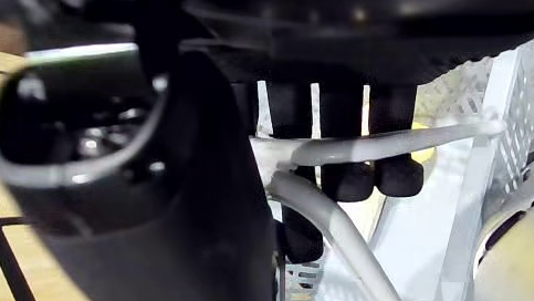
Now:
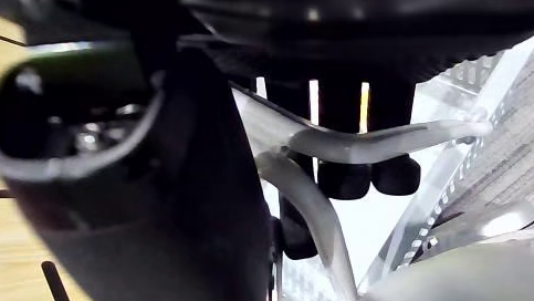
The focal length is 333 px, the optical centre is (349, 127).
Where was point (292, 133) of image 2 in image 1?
moved
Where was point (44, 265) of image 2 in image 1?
hidden
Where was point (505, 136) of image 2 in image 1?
out of view
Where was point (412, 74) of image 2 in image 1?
on the gripper
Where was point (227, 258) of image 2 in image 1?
on the gripper
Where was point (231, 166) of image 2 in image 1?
on the gripper
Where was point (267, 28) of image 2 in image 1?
on the gripper
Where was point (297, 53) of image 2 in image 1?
on the gripper
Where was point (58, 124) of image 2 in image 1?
on the gripper
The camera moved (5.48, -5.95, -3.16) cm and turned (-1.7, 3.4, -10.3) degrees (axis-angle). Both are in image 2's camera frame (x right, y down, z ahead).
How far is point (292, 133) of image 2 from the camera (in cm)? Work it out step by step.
Match in image 1: it moved, so can't triangulate
Depth ≈ 9.0 cm
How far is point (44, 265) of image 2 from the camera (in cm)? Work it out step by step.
Match in image 1: hidden, so can't triangulate
Depth ≈ 41.0 cm
